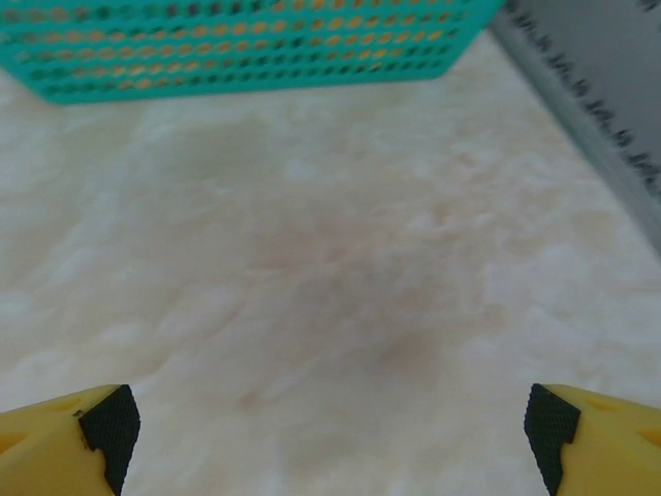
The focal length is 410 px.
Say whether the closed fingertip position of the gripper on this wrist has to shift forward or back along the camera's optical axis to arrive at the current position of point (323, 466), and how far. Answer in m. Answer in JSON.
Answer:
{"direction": "forward", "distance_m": 0.087}

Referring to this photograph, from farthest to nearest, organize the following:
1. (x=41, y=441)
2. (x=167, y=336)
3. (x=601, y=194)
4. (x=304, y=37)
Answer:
1. (x=601, y=194)
2. (x=304, y=37)
3. (x=167, y=336)
4. (x=41, y=441)

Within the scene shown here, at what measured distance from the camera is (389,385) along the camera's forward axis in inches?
7.78

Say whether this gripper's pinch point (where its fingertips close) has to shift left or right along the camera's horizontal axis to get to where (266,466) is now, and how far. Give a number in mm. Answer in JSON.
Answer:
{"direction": "left", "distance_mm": 29}

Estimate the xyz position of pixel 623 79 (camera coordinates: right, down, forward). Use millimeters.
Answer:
(229, -136, 314)

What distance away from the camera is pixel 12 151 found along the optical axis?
24.7 cm

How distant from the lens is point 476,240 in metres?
0.237

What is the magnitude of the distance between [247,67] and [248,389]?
7.48 inches

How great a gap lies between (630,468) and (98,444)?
9.5 centimetres

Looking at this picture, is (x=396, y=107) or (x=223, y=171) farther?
(x=396, y=107)

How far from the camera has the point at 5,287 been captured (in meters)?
0.208

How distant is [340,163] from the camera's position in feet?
0.841

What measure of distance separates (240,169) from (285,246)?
0.060 m

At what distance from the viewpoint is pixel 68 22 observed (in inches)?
7.81

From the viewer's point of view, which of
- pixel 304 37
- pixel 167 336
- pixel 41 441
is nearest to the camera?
pixel 41 441

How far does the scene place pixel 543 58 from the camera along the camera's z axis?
0.377 metres

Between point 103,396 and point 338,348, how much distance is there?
0.133 metres

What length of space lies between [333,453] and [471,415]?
0.224 ft

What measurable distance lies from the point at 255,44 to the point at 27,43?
11.7cm

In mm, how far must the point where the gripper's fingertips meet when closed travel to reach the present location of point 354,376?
109

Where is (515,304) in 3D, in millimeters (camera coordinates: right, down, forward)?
(101, 28, 220)

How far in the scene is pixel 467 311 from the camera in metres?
0.217

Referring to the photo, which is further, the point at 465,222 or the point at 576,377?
the point at 465,222

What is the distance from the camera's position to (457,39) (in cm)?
25.3

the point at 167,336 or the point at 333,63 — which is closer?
the point at 167,336

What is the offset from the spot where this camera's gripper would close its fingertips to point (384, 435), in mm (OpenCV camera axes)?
(24, 50, 94)

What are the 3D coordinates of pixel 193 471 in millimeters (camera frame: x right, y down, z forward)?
(-60, 96, 177)
